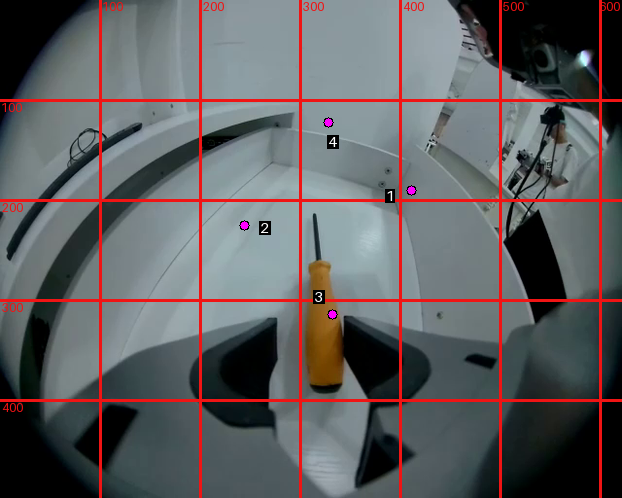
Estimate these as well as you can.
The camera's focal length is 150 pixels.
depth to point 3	8.8 cm
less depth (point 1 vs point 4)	Point 1
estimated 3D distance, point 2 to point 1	25.5 cm
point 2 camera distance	17.3 cm
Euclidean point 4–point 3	76.5 cm
